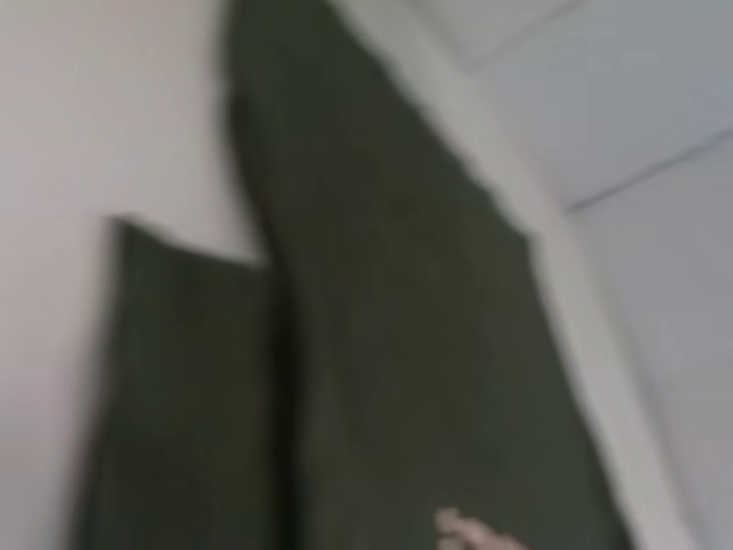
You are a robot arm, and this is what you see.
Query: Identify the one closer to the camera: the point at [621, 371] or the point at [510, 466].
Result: the point at [510, 466]
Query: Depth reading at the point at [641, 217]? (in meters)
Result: 1.157 metres
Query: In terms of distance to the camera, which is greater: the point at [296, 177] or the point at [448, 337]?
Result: the point at [448, 337]
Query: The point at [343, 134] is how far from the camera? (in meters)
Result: 0.521 metres
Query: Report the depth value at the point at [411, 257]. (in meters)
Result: 0.525 metres
